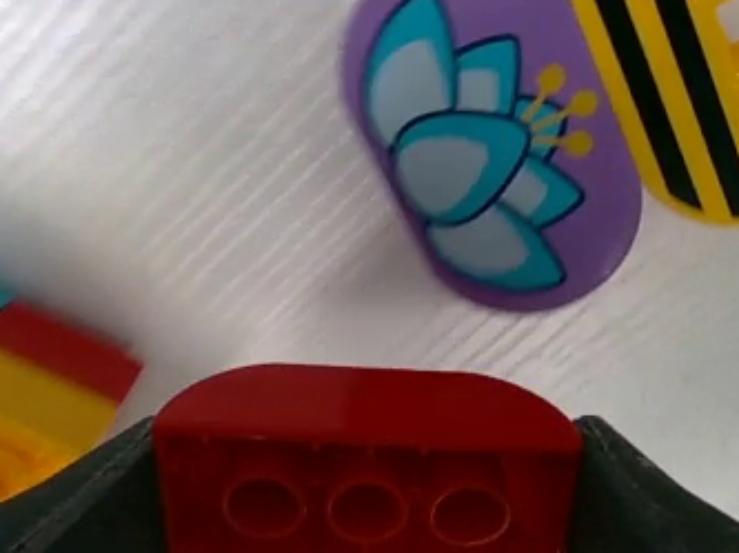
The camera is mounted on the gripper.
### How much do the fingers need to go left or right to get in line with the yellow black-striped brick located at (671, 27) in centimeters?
Estimate: 4.7 centimetres right.

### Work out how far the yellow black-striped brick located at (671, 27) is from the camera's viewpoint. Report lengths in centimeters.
Close to 12.9 centimetres.

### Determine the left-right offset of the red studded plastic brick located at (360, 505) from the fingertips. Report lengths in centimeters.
Approximately 0.1 centimetres right.

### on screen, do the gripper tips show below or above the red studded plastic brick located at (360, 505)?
In the shot, the gripper tips are above the red studded plastic brick located at (360, 505).

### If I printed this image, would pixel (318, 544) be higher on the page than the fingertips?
No.

